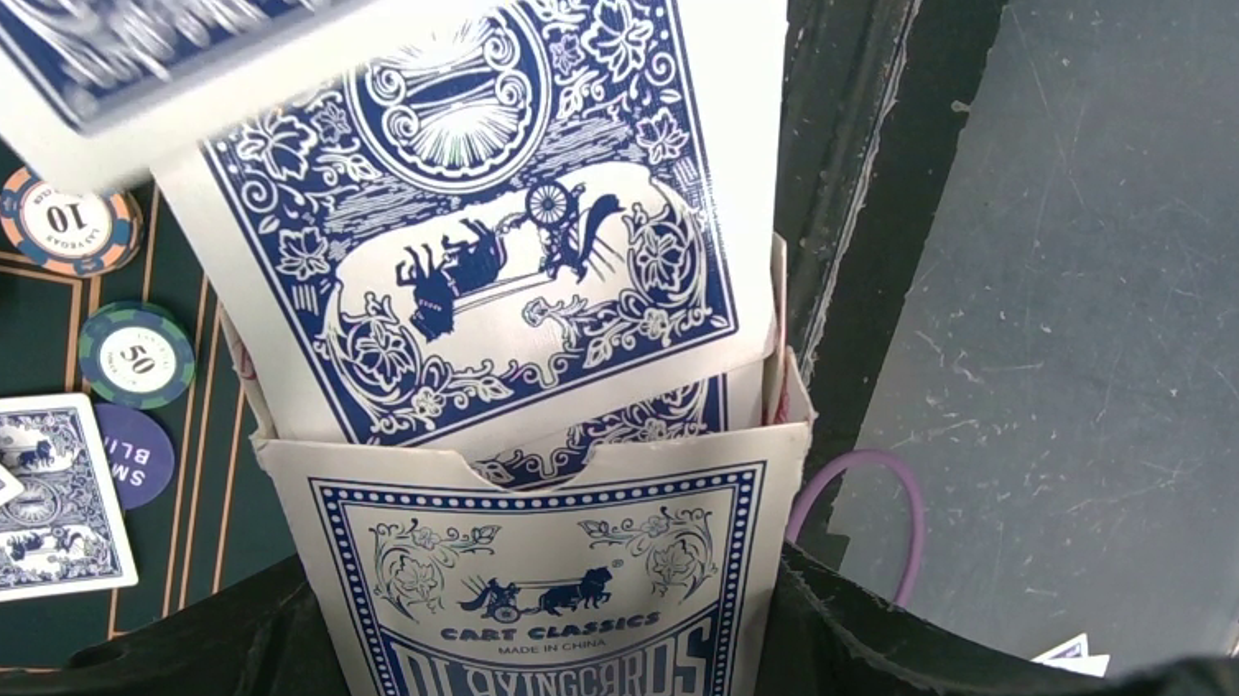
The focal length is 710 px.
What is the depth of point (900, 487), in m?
0.409
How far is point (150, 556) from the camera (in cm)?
30.8
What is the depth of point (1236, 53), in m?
0.392
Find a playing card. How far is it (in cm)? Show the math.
Location: (476, 226)
Edges: (236, 322), (777, 129)
Size in pixels = sqrt((777 - 236)^2 + (322 - 129)^2) = 574 px
True size: about 6.5 cm
Depth = focal length * true size / size in pixels = 710 * 6.5 / 574 = 8.0 cm
